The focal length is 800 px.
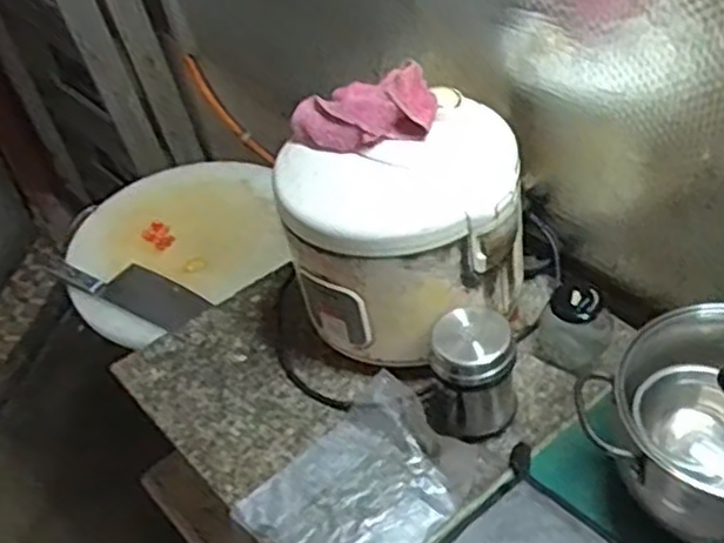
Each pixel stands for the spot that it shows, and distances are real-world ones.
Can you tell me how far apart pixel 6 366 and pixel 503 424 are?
5.375 ft

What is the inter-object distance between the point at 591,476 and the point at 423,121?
39.4cm

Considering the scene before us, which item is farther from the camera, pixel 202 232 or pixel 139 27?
pixel 139 27

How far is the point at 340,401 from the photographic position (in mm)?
937

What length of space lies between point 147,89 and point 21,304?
0.72m

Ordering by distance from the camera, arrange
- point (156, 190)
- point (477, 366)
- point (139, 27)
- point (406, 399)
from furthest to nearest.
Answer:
point (139, 27), point (156, 190), point (406, 399), point (477, 366)

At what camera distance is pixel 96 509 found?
1943mm

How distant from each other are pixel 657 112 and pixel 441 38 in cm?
35.7

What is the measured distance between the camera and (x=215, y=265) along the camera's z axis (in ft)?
4.26

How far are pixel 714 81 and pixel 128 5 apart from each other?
4.439 feet

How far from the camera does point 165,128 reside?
1904 millimetres

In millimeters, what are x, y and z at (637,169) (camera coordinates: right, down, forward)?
(308, -114, 865)

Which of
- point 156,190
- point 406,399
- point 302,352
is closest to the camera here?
point 406,399

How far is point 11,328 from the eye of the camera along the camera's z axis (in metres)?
2.15

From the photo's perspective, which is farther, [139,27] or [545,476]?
[139,27]

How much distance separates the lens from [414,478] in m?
0.84

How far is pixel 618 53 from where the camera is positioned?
2.559 feet

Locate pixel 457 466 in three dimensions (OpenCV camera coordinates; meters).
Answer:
(0.101, 0.205, 0.839)

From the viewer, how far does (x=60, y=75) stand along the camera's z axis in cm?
205.1

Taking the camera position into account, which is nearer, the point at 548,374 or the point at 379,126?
the point at 379,126

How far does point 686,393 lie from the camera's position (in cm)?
75.6

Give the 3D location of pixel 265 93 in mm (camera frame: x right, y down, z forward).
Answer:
(-172, -329, 1552)

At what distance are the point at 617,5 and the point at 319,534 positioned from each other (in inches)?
23.40
